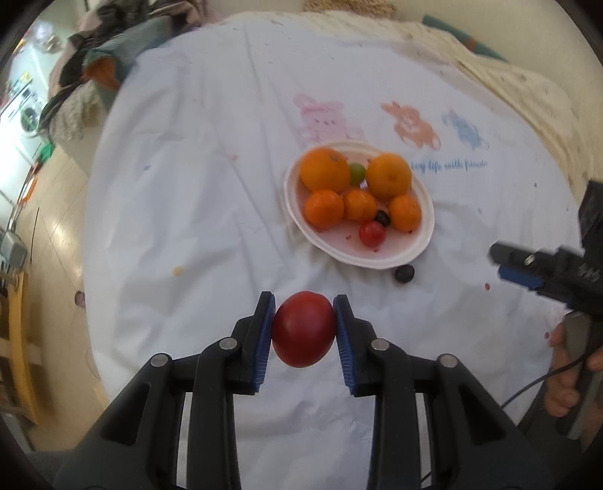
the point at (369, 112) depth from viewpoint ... 14.5 inches
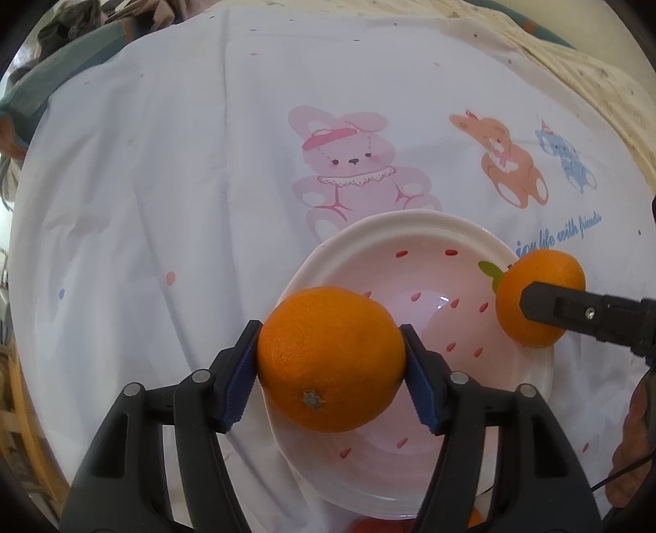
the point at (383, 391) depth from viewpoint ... 3.2 inches
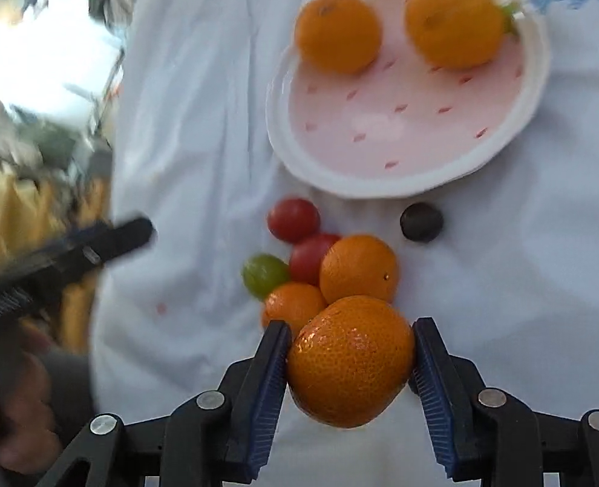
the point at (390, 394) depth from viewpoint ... 3.8 inches
